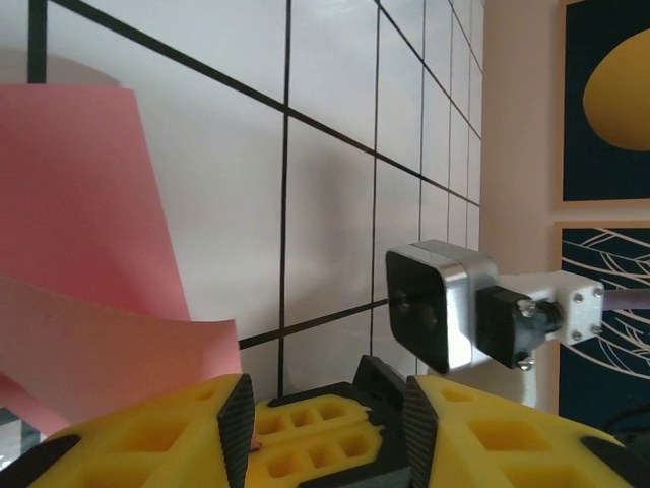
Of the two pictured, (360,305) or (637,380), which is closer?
(360,305)

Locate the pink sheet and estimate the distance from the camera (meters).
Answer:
(81, 244), 0.104 meters

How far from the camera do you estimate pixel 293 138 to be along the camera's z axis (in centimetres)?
18.5

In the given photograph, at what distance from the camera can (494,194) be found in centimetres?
64.5

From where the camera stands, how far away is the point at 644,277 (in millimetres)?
562

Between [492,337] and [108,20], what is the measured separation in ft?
0.49

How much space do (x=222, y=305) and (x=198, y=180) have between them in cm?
4.6

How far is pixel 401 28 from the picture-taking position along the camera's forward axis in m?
0.30

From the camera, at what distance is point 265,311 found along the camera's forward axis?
17.1cm

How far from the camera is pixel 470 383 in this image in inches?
5.72

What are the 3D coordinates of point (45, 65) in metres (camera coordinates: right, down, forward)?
(-0.067, -0.044, 0.096)

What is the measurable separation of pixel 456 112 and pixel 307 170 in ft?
1.09

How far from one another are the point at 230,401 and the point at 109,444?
2.2 cm

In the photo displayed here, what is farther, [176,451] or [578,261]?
[578,261]

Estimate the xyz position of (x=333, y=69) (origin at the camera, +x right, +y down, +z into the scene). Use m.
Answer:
(0.006, -0.095, 0.215)

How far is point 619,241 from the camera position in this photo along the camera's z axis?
57.5cm

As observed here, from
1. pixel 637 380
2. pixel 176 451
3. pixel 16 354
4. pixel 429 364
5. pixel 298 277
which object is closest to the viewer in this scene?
pixel 176 451

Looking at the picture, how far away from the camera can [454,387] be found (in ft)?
0.27
